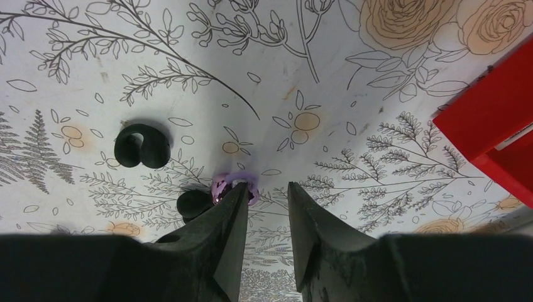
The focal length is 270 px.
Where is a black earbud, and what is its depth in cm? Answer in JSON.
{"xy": [150, 153], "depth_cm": 12.8}
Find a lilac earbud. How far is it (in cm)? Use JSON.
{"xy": [222, 180], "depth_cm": 15.9}
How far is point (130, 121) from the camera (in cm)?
13.1
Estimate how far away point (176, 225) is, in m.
0.187
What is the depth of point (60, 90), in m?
0.118
